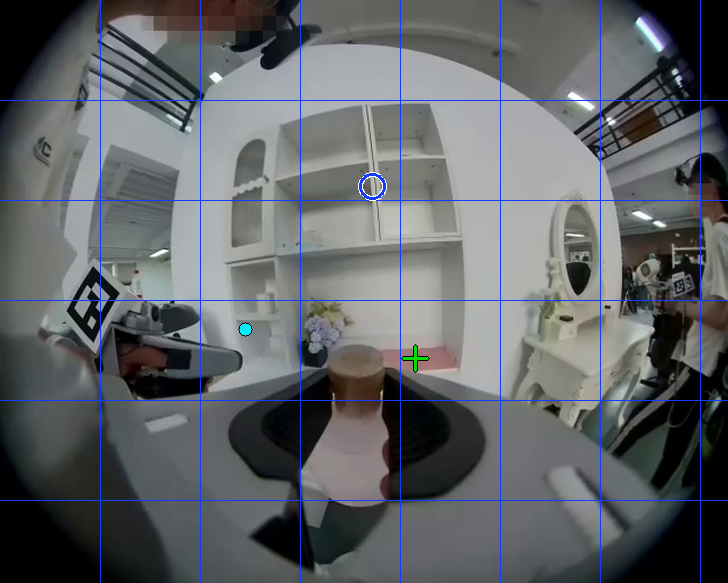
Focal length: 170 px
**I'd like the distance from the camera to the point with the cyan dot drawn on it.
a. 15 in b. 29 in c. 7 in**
b

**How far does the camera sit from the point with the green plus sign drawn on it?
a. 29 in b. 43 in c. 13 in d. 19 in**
a

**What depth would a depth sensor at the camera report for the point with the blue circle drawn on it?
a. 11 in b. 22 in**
b

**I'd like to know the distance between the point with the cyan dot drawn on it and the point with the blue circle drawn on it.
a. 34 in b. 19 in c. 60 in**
a

